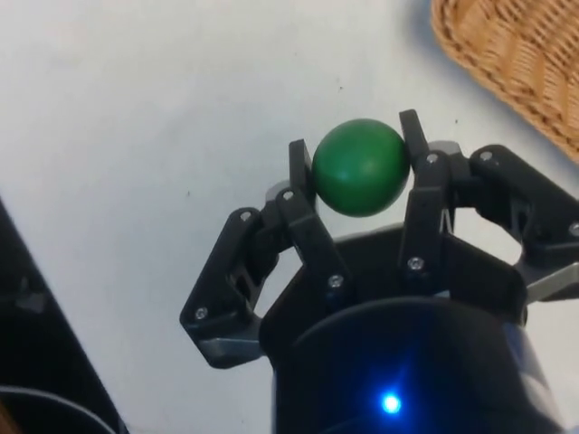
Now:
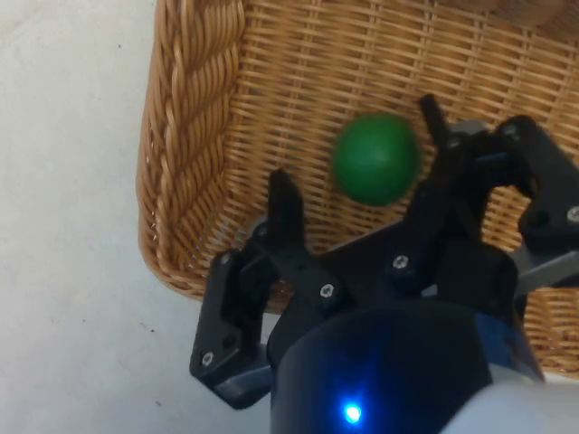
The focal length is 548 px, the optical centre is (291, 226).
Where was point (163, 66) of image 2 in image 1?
out of view
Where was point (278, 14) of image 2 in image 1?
out of view
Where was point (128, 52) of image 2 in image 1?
out of view
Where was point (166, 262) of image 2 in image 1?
[450, 9]
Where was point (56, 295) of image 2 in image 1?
[290, 21]
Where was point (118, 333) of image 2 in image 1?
[315, 78]
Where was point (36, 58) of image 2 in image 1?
out of view
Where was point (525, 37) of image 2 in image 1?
out of view
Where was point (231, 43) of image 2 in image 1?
out of view
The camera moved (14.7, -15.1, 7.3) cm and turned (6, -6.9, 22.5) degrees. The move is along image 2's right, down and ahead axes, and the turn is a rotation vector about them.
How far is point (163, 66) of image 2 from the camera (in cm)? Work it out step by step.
Same point in image 1: out of view, so can't triangulate
Depth ≈ 22.2 cm
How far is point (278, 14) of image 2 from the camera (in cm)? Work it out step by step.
Same point in image 1: out of view, so can't triangulate
Depth ≈ 26.4 cm
